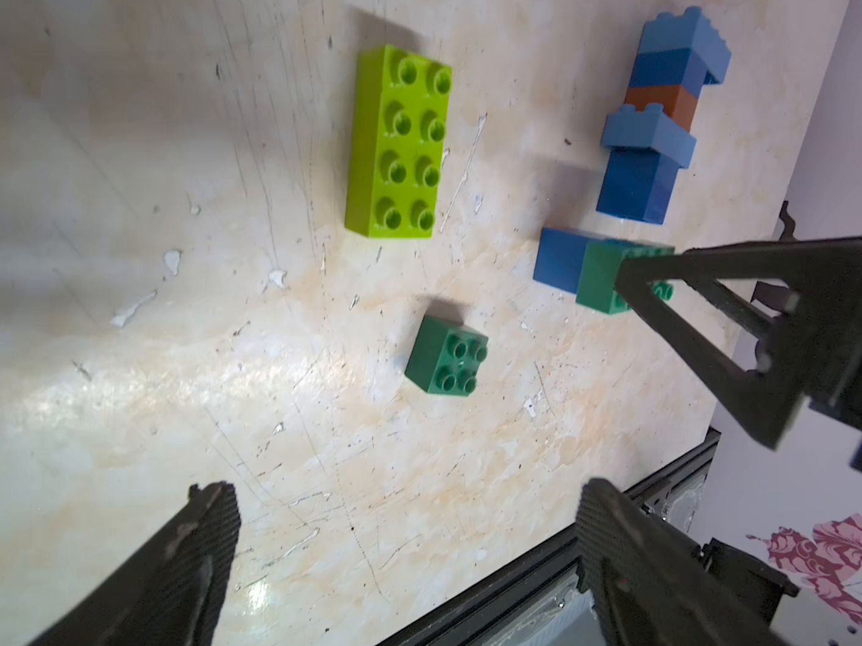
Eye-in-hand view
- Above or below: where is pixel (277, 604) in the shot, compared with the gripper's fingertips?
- below
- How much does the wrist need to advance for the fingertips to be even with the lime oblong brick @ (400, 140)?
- ~4 inches
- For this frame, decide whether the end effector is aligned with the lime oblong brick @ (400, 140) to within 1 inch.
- nope
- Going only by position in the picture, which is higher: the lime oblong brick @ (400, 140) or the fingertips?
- the lime oblong brick @ (400, 140)
